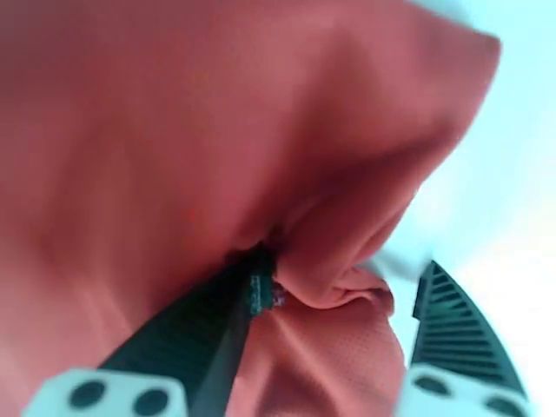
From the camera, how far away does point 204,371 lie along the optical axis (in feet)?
0.27

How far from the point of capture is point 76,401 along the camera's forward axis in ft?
0.23

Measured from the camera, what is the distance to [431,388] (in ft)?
0.24

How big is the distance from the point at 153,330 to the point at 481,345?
0.244ft

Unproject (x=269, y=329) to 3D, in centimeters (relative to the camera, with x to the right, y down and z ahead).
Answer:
(-0.5, 4.1, 13.2)

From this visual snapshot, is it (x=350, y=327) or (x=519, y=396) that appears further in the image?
(x=350, y=327)

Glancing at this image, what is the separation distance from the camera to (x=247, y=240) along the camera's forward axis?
0.13m

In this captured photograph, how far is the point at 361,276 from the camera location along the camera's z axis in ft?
0.41

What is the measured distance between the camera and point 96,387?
0.241 feet

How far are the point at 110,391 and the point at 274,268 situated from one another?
0.208 feet

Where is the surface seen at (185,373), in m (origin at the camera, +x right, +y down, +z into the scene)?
(-0.021, 0.034, 0.081)

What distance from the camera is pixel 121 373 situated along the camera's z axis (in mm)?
80

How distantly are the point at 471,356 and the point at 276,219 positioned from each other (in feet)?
0.22

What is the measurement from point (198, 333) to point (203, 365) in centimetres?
1.0

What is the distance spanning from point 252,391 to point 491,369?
0.09 meters

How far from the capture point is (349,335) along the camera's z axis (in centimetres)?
12.6

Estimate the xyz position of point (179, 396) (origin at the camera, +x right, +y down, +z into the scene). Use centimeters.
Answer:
(-1.9, 3.4, 7.2)

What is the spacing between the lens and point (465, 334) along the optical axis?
9.0 centimetres

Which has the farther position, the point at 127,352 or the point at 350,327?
the point at 350,327

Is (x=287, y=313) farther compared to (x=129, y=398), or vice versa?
(x=287, y=313)
